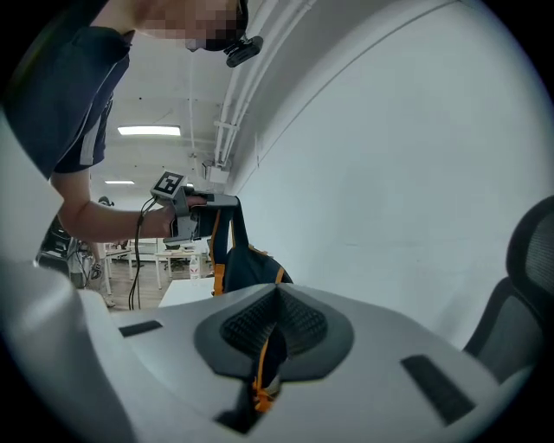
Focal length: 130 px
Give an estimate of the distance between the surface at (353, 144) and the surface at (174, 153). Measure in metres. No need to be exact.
Roughly 4.14m in a straight line.

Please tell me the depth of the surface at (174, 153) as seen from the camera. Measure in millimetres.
About 2823mm.

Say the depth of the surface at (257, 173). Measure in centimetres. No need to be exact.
It's 180cm away.

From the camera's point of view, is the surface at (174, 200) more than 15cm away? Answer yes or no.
yes

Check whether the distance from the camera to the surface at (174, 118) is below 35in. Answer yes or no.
no

